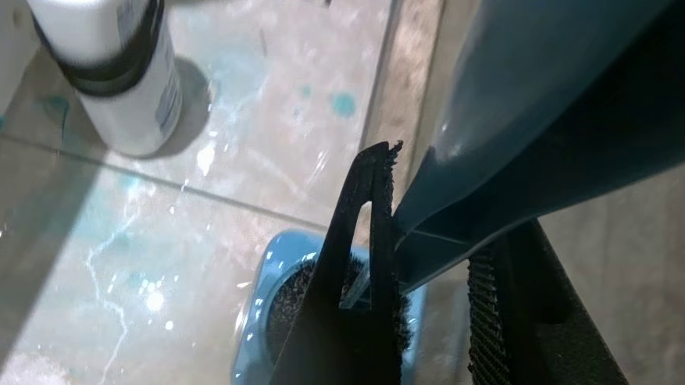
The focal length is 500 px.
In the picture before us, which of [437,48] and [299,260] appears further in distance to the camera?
[437,48]

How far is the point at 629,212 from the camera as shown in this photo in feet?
1.747

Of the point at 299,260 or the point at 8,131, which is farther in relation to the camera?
the point at 8,131

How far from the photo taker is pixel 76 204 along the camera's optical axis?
0.447 metres

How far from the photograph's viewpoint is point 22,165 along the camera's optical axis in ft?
1.465

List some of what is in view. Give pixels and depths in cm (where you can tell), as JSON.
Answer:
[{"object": "cleaner", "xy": [105, 39], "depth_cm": 29.2}, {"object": "slanted handle", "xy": [583, 79]}]

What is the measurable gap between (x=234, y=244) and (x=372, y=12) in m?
0.304

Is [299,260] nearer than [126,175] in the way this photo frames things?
Yes

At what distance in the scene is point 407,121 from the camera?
0.469m

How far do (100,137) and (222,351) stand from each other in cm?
22.2

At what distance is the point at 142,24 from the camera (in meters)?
0.316

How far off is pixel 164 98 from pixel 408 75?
8.79 inches

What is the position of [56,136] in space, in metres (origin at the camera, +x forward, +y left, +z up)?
(0.459, 0.253, 0.050)

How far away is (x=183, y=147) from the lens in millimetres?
481

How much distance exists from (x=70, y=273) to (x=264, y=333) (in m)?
0.233

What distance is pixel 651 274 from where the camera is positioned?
523 mm

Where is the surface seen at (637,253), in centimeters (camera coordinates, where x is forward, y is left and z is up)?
(52.4, -32.5, -6.7)

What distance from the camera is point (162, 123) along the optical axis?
0.436 meters
